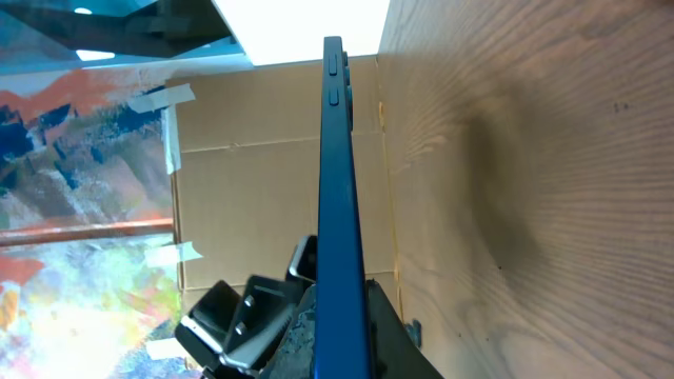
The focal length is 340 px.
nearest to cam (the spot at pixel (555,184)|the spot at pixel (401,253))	the spot at pixel (555,184)
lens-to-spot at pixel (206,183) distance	92.0 centimetres
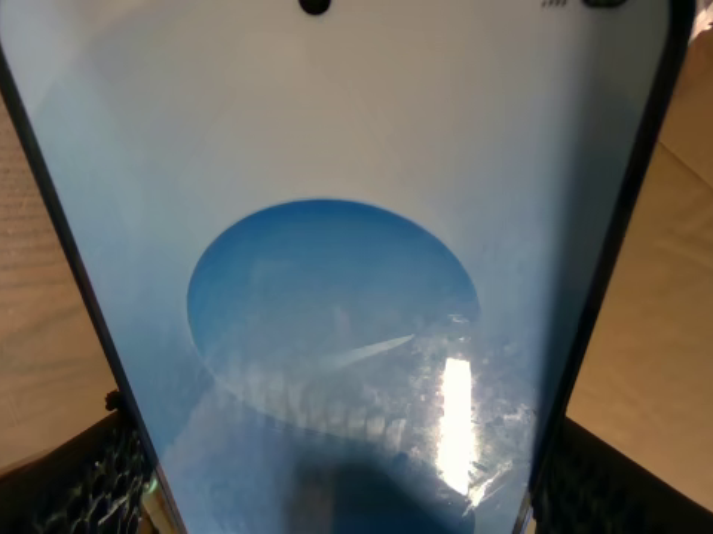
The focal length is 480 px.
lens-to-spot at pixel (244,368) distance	8.4 centimetres
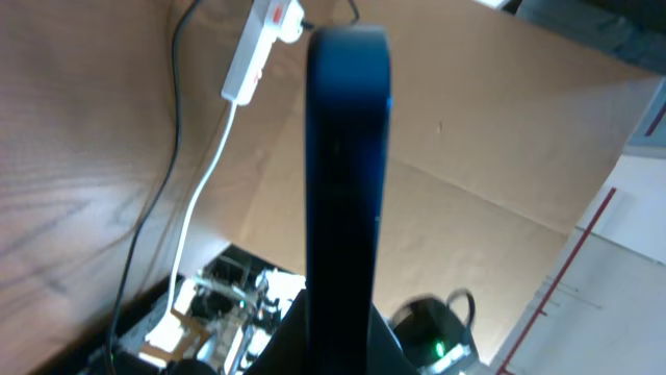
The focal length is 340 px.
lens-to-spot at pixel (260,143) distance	76.3 centimetres
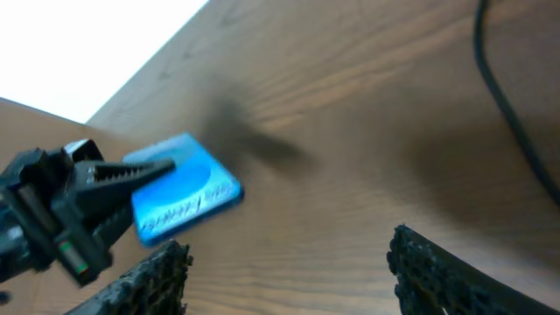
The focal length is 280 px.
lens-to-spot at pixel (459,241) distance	17.4 centimetres
